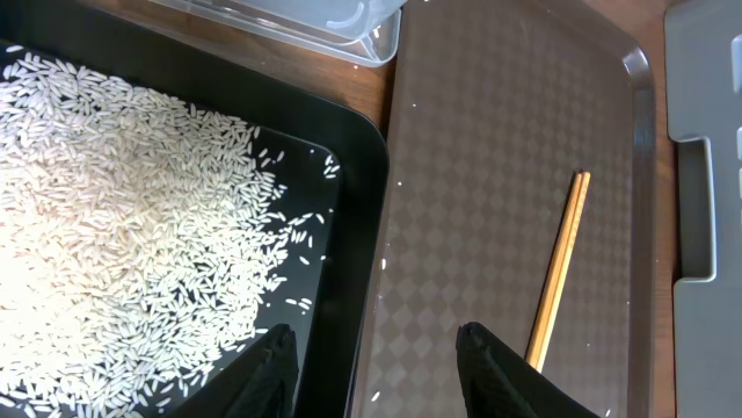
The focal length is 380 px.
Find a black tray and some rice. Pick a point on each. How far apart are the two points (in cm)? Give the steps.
Black tray: at (67, 30), depth ≈ 15.4 cm
Rice: at (143, 253), depth ≈ 17.7 cm
Offset in the image plane ≈ 9.6 cm
Depth offset = 17.7 - 15.4 = 2.3 cm
Distance = √(offset in the image plane² + depth offset²) = √(9.6² + 2.3²) = 9.9 cm
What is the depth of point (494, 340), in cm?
8.1
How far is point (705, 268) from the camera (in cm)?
37.8
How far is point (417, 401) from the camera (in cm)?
24.1
